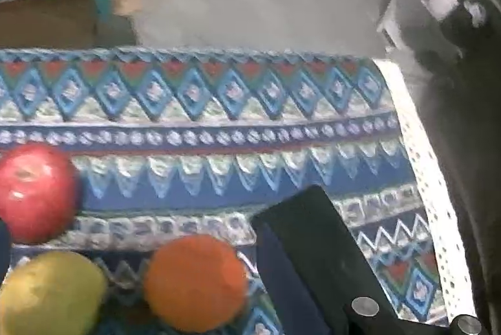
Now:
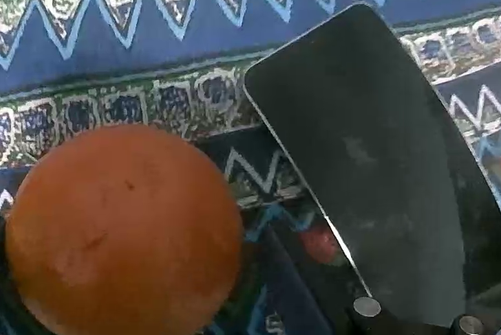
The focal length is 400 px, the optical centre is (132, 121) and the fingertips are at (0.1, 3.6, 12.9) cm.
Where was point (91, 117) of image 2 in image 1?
[172, 229]
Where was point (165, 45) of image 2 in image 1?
[212, 197]
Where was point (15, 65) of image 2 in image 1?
[132, 197]
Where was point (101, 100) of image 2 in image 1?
[177, 222]
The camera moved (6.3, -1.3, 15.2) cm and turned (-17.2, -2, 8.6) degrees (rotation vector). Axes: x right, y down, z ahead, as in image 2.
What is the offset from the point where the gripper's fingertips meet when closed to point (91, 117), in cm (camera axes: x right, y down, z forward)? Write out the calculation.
In image 1: (172, 229)
Lens distortion: small
With the camera's turn undone = (172, 229) rotated by (17.2, 2, -8.6) degrees = (191, 99)
Parallax in x = 191 - 91 = 100 px
Pixels from centre = 191 - 132 = 59 px
Depth = (focal length × move right - pixels from centre × move ahead) / parallax = (400 × 6.3 - 59 × 15.2) / 100 = (2520 - 896.8) / 100 = 1623.2 / 100 = 16.2 cm
Right of the camera = (x - centre x) × depth / focal length = (91 - 132) × 16.2 / 400 = -1.7 cm
Down from the camera = (y - centre y) × depth / focal length = (117 - 121) × 16.2 / 400 = -0.2 cm
From the fingertips = (right, down, depth) - fingertips = (-1.7, -0.2, 16.2) - (0.1, 3.6, 12.9) = (-1.8, -3.8, 3.3) cm
Is that point where the fingertips would close? no
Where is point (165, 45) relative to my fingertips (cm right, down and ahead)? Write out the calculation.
In image 1: (212, 197)
Lens distortion: too large to triangulate
Depth by eye ≈ 16.1 cm
Right of the camera = (x - centre x) × depth / focal length = (165 - 132) × 16.1 / 400 = 1.3 cm
Down from the camera = (y - centre y) × depth / focal length = (45 - 121) × 16.1 / 400 = -3.1 cm
From the fingertips = (right, down, depth) - fingertips = (1.3, -3.1, 16.1) - (0.1, 3.6, 12.9) = (1.2, -6.7, 3.2) cm
Is that point where the fingertips would close? no
